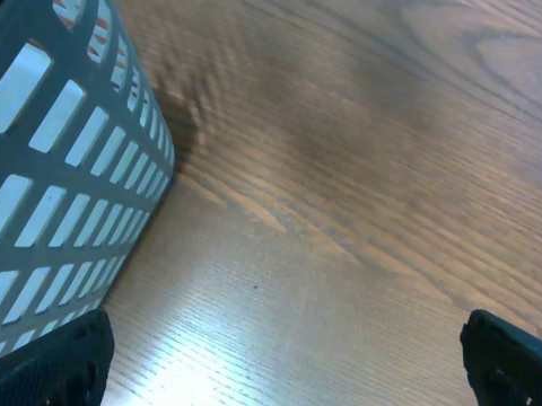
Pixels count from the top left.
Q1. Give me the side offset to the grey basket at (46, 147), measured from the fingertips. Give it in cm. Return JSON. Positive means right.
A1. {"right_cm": -8.0}

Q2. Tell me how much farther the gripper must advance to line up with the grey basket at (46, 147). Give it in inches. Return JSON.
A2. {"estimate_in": 1.9}

